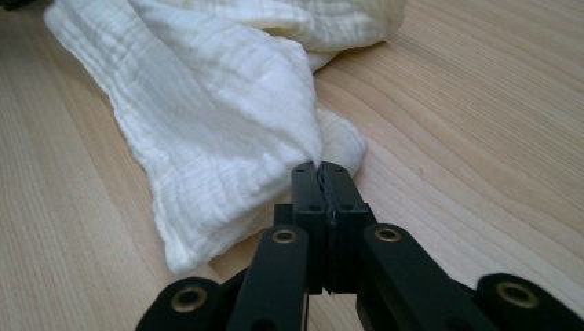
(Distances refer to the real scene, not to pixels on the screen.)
* **Euclidean the point at x=393, y=91–the point at x=252, y=189:** 12.4 cm.
* **Euclidean the point at x=36, y=24–the point at x=81, y=21:** 10.9 cm.
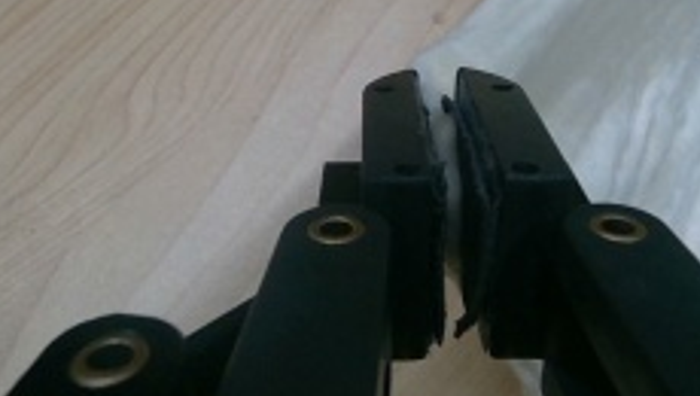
* **Euclidean the point at x=293, y=169–the point at x=518, y=141:** 10.0 cm.
* **Euclidean the point at x=123, y=117–the point at x=625, y=7:** 15.1 cm.
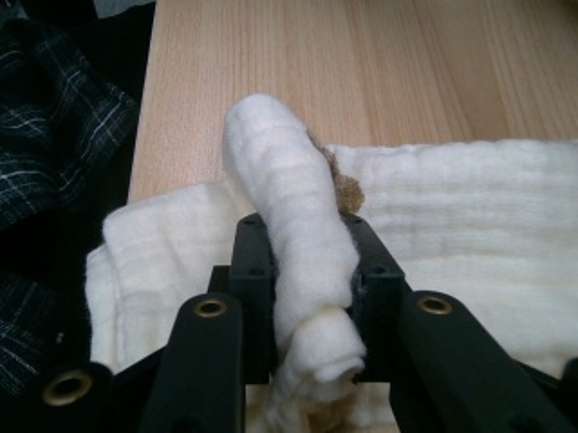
* **Euclidean the point at x=65, y=251–the point at x=506, y=336:** 21.3 cm.
* **Euclidean the point at x=179, y=206–the point at x=156, y=267:** 1.9 cm.
